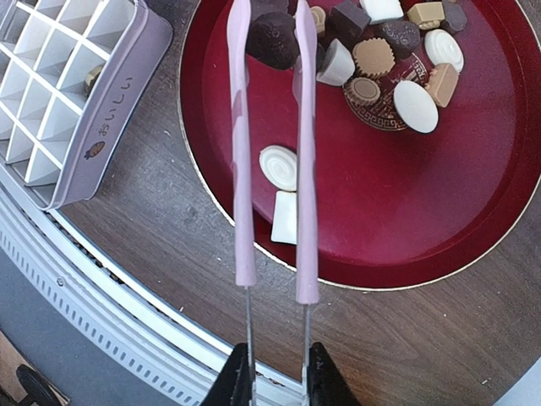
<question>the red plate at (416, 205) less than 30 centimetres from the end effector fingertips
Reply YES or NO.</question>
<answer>YES</answer>
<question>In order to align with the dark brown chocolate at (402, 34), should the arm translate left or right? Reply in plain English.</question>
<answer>The dark brown chocolate at (402, 34) lies to the gripper's right.</answer>
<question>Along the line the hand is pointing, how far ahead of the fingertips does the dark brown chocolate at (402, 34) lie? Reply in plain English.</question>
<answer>In the pointing direction, the distance still to close between the jaws and the dark brown chocolate at (402, 34) is 0.136 metres.</answer>
